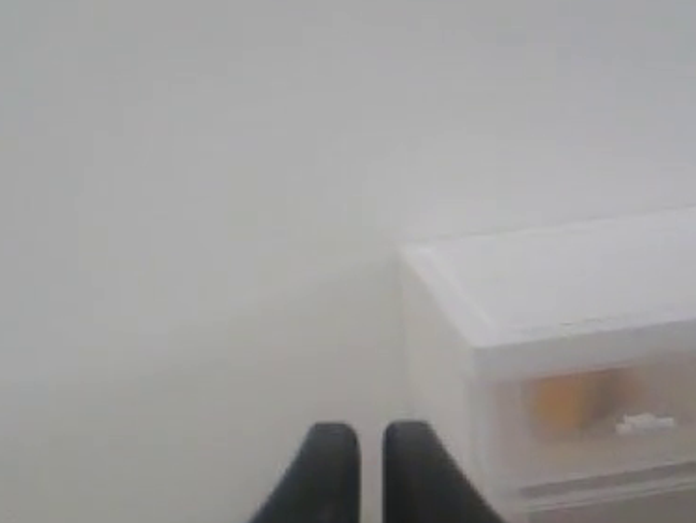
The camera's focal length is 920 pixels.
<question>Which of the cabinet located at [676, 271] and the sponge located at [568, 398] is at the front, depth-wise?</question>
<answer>the sponge</answer>
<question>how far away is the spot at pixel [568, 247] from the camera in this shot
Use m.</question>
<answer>about 0.650 meters</answer>
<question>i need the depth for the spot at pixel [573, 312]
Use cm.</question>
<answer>about 49.8 centimeters</answer>
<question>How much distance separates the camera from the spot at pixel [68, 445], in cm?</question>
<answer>about 73.2 centimeters</answer>
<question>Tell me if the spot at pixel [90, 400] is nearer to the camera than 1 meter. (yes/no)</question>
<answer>yes</answer>
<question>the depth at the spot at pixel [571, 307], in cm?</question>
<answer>about 51.1 centimeters</answer>
